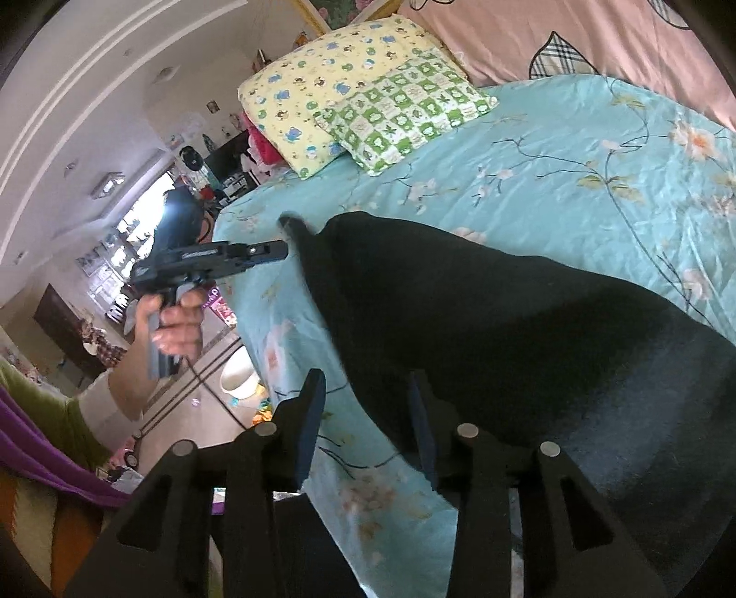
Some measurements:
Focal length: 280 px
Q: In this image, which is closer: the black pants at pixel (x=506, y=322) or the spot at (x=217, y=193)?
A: black pants at pixel (x=506, y=322)
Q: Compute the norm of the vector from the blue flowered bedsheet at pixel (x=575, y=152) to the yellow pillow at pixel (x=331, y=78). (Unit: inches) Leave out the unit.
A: 22.1
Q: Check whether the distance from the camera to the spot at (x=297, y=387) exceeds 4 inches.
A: Yes.
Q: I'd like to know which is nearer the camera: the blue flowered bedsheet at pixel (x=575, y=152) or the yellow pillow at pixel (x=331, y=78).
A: blue flowered bedsheet
